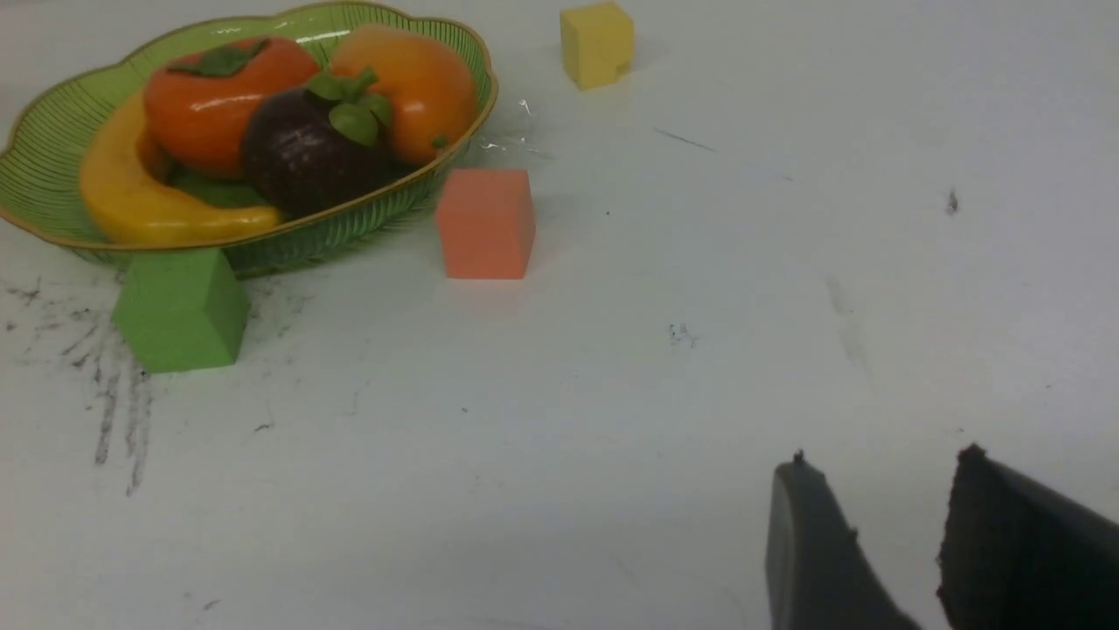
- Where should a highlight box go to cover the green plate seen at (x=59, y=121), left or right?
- left
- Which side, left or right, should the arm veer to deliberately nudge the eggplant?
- left
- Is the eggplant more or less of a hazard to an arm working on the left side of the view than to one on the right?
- more
